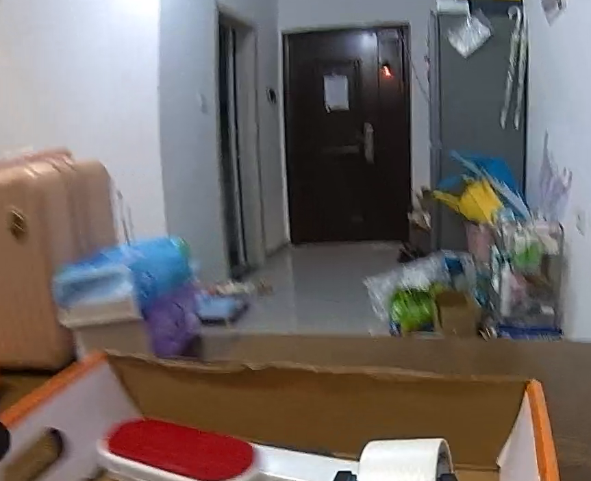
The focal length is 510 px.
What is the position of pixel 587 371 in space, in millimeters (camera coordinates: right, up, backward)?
(278, -116, -417)

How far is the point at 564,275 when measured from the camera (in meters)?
1.75

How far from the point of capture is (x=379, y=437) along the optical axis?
0.31 meters

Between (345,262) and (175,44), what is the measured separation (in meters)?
2.30

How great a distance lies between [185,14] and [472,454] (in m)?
3.18

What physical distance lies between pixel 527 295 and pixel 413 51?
10.540 ft

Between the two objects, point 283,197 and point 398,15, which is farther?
point 283,197

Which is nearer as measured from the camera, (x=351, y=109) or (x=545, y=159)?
(x=545, y=159)

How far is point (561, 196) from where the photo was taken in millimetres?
1874

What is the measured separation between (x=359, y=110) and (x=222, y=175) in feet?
5.15

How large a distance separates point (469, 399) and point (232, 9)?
3905mm

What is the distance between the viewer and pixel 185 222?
3.09m

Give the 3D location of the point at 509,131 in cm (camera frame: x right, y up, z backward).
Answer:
(117.3, 67.3, -270.2)

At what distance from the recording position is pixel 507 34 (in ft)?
8.56

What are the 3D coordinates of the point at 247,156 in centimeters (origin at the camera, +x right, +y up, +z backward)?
(-40.2, 69.1, -413.6)

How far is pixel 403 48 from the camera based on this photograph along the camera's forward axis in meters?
4.41

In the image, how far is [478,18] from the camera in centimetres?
263.6

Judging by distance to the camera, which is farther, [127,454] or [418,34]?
[418,34]

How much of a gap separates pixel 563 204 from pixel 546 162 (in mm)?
391

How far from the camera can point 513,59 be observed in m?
2.61

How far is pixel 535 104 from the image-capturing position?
2397 mm

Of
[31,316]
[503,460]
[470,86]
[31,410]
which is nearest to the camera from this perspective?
[503,460]

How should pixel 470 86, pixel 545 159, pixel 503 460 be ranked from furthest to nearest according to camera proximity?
pixel 470 86
pixel 545 159
pixel 503 460
